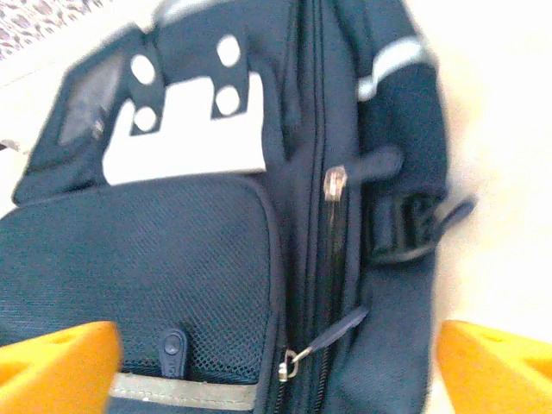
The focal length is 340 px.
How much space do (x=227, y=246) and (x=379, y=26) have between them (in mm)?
156

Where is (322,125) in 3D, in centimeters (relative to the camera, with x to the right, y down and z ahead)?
(2.6, -4.7, 18.9)

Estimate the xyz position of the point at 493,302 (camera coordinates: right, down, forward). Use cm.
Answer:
(11.1, 4.7, 17.2)

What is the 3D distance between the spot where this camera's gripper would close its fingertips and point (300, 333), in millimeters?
75

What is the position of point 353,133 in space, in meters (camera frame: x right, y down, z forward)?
(0.043, -0.043, 0.188)

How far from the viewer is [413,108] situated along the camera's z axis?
0.178 meters

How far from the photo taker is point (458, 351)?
84 millimetres

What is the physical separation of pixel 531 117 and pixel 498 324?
4.79 inches

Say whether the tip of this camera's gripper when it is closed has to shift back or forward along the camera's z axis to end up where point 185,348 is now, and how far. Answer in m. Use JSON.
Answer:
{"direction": "forward", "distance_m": 0.054}

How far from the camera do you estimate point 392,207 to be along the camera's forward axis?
0.552ft

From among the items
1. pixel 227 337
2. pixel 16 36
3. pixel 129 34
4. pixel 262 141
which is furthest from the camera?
pixel 16 36

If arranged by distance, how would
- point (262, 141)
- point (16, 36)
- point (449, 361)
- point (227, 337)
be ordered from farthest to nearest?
point (16, 36) → point (262, 141) → point (227, 337) → point (449, 361)

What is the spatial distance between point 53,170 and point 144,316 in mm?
179

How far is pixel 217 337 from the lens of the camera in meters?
0.150

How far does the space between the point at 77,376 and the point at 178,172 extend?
0.138 meters

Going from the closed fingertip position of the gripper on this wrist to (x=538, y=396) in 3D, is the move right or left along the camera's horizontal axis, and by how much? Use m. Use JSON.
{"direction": "right", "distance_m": 0.046}

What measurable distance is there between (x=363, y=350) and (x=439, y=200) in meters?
0.082

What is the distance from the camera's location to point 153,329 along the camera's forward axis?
0.520ft

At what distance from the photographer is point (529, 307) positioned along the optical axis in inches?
6.48

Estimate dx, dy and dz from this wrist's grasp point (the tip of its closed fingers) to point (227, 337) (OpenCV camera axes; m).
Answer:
(-0.022, 0.021, 0.056)

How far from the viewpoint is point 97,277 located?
18.5cm

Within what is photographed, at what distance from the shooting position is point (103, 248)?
0.193m

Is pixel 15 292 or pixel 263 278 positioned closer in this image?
pixel 263 278

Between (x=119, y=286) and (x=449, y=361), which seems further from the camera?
(x=119, y=286)

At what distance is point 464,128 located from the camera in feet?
0.699

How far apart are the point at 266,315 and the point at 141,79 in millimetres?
171

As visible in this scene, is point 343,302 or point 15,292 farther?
point 15,292
